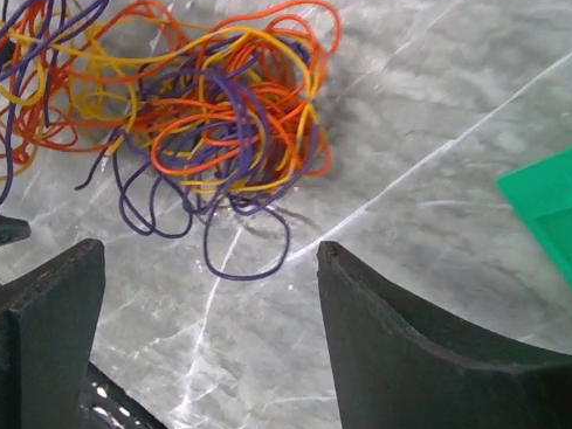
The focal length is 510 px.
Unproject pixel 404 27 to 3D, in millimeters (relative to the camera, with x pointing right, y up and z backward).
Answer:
(45, 72, -196)

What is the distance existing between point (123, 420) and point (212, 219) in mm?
128

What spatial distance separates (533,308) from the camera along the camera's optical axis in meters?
0.202

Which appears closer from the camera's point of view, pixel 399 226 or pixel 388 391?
pixel 388 391

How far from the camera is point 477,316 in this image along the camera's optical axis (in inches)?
8.22

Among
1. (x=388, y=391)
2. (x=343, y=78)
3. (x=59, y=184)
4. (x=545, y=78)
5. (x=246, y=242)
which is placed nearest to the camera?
(x=388, y=391)

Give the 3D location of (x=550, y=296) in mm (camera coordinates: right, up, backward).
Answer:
(96, -30, -200)

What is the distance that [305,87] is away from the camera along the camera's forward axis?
0.202 m

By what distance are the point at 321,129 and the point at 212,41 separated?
5.8 centimetres

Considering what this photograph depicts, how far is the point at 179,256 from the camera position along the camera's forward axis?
0.245 m

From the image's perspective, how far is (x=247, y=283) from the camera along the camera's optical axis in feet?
0.777

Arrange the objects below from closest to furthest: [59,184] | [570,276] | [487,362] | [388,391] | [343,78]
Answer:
[487,362]
[388,391]
[570,276]
[343,78]
[59,184]

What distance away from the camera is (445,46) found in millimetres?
194

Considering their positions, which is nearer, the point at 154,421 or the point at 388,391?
the point at 388,391

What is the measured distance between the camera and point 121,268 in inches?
10.15

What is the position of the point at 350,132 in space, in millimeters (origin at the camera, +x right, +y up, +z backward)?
(25, 34, -210)

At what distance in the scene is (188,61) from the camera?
8.18 inches

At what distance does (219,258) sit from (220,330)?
3.6cm

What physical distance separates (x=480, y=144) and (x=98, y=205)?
7.09 inches

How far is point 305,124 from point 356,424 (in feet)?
0.395

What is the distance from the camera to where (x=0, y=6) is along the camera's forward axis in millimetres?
252

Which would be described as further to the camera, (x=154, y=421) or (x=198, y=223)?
(x=154, y=421)

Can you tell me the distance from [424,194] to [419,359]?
0.141 metres
